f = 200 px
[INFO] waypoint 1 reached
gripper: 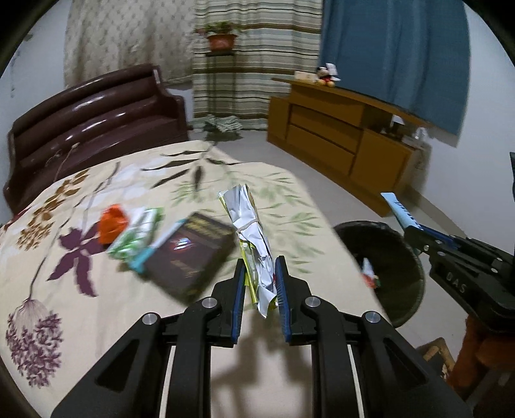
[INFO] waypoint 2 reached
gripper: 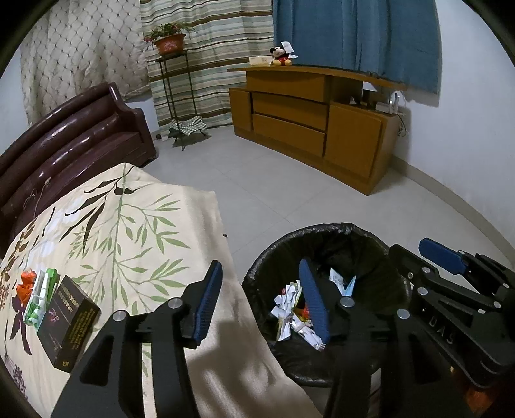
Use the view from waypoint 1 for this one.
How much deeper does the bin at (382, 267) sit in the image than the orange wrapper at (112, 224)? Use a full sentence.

Subtracting the depth of the orange wrapper at (112, 224) from that of the bin at (382, 267) gives 0.221 m.

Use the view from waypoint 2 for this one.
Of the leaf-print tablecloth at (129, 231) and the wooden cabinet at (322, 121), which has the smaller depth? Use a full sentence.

Of the wooden cabinet at (322, 121) and the leaf-print tablecloth at (129, 231), the one nearer the lens is the leaf-print tablecloth.

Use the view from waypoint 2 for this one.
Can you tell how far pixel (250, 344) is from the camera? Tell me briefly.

The distance between the lens and pixel (250, 344) is 0.123 m.

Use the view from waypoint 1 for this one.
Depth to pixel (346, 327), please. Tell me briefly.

The distance between the lens and pixel (346, 327) is 0.067 m.

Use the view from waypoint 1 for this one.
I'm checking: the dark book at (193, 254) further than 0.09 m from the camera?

yep

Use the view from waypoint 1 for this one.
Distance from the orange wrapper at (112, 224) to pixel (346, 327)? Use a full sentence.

The distance separating pixel (346, 327) and the orange wrapper at (112, 224) is roughly 0.227 m.

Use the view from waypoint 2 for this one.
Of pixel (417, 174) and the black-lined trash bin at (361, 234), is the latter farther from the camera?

nope

